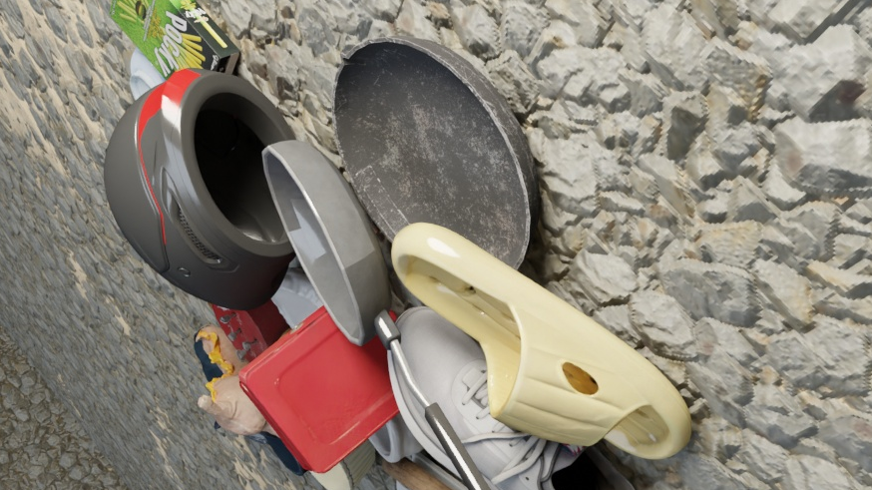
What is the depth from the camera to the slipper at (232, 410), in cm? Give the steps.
Opposite edges: (214, 326), (295, 473)
Actual size parallel to the image plane ≈ 24.7 cm
Size in pixels = √((295 - 214)² + (473 - 326)²) = 168 px
Focal length ≈ 920 px
Distance from the camera = focal length × actual size / size in pixels = 920 × 24.7 / 168 = 135.3 cm
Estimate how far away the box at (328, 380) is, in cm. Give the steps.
Opposite edges: (273, 429), (381, 344)
Actual size parallel to the image plane ≈ 13.3 cm
Size in pixels = √((381 - 273)² + (429 - 344)²) = 137 px
Distance from the camera = focal length × actual size / size in pixels = 920 × 13.3 / 137 = 89.3 cm
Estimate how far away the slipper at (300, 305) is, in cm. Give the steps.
Opposite edges: (287, 273), (412, 456)
Actual size parallel to the image plane ≈ 24.0 cm
Size in pixels = √((412 - 287)² + (456 - 273)²) = 222 px
Distance from the camera = focal length × actual size / size in pixels = 920 × 24.0 / 222 = 99.5 cm
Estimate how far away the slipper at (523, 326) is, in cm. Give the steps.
Opposite edges: (390, 254), (687, 445)
Actual size parallel to the image plane ≈ 25.6 cm
Size in pixels = √((687 - 390)² + (445 - 254)²) = 353 px
Distance from the camera = focal length × actual size / size in pixels = 920 × 25.6 / 353 = 66.7 cm
